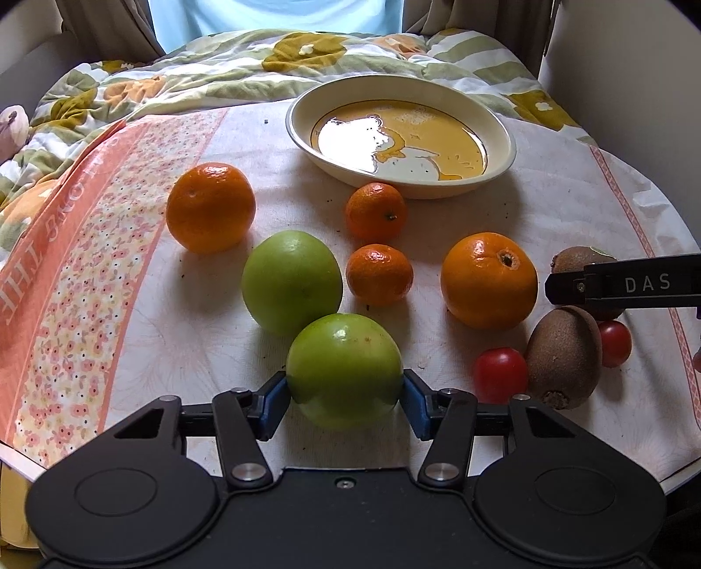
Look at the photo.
1. With the origin at the orange fruit seen at (210, 208) and x increasing to the right in the image, is the green fruit seen at (344, 362)'s x coordinate positive or negative?
positive
2. If I drag the green fruit seen at (344, 362) straight toward the orange fruit seen at (210, 208), which way does it move in the image, left or right?
left
3. If the image centre were the origin and the x-axis pointed left, would the kiwi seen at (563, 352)'s x value be positive or negative?
negative
4. Stretching a string straight from the camera to each, which of the orange fruit seen at (210, 208) or the green fruit seen at (344, 362) needs more string?
the orange fruit
5. A rangefinder aimed at the orange fruit seen at (210, 208) accidentally measured the green fruit seen at (344, 362) instead. Is the resulting reading for the orange fruit seen at (210, 208) too high or too low?
too low
6. To centre the kiwi in the frame, would a right or left pan of the camera help?
right
